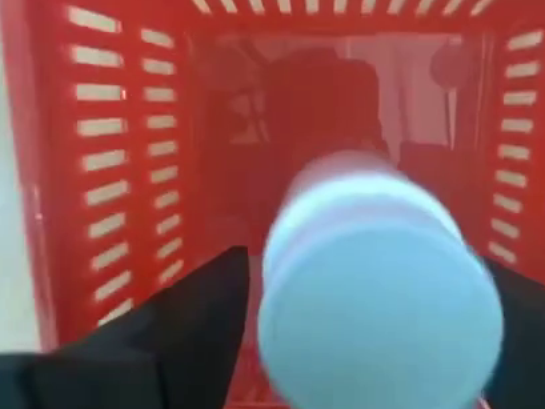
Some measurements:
Could you estimate how much farther the surface at [15, 197] is from the camera than the surface at [231, 292]? Report lengths in inches. A rough figure will do. Just the number. Answer: 2
What is the distance between the camera and the surface at [185, 119]? Report lengths in inches. A rough figure will do. Just the number. Answer: 5
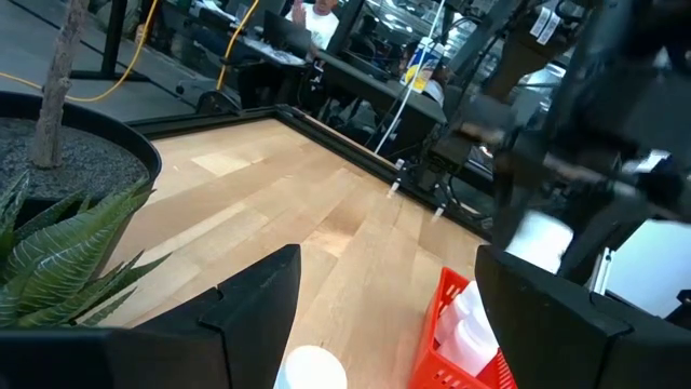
Could you estimate how much farther the surface at [577, 227] is from the camera than the surface at [51, 200]? Report lengths in inches. A rough figure will do. Just the number. Answer: 3
What is the distance between the camera and the surface at [195, 210]? Report lengths in inches. A rough figure will do. Just the number. Answer: 15
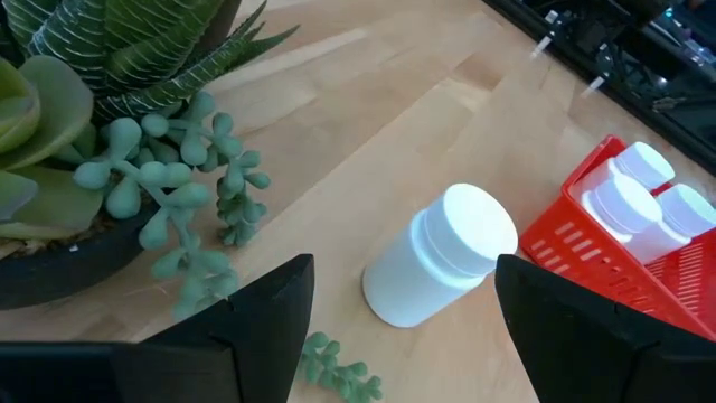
What is the distance between the camera and the surface at [671, 28]? Report lengths in inches. A rough figure will do. Just the number. Answer: 36
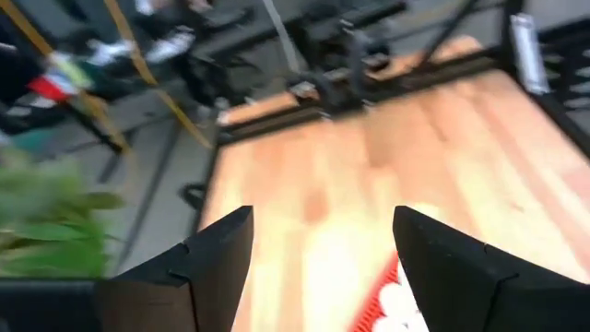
What is the distance between the camera and the surface at [538, 124]? Report lengths in inches. A rough figure will do. Just the number. Answer: 22
